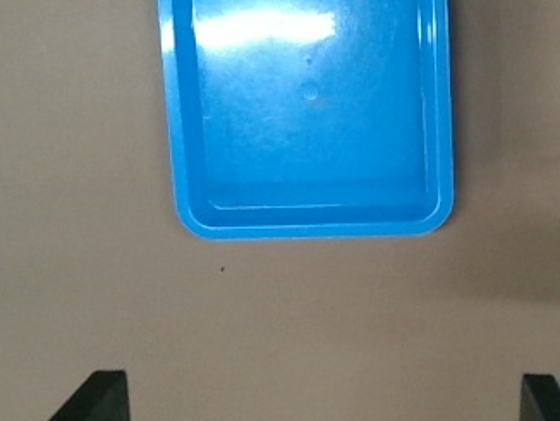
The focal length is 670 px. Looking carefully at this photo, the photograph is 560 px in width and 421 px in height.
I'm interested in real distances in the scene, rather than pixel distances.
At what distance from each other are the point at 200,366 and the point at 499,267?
0.325 meters

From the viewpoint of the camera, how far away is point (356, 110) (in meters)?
0.628

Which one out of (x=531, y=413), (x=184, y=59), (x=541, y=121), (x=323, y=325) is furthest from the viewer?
(x=323, y=325)

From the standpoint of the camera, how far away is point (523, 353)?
0.648m

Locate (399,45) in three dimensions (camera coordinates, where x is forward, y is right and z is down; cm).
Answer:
(60.7, 11.2, -15.4)

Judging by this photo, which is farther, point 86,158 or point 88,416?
point 86,158

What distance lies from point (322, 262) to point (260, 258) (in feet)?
0.205

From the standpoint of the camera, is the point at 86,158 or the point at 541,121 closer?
the point at 541,121

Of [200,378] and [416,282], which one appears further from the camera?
[200,378]

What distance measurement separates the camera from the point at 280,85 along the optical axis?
2.094 feet

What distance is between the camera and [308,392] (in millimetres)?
704

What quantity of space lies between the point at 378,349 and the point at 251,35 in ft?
1.101

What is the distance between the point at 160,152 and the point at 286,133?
0.128 m

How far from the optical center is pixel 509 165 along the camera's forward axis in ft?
2.003

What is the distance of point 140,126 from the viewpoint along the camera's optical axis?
67.7 cm

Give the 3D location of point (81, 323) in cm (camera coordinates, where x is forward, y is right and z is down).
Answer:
(73.8, -20.5, 11.7)

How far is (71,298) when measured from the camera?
2.408ft

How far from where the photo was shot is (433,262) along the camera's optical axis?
2.119 feet

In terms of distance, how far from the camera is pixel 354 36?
2.015ft

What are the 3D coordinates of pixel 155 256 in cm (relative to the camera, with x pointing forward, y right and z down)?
(70.4, -12.4, 4.6)

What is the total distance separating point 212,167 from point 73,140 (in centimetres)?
14.5

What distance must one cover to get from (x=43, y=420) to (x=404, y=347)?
0.401 metres

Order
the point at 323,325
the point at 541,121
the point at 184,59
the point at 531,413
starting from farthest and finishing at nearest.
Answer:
the point at 323,325, the point at 184,59, the point at 541,121, the point at 531,413
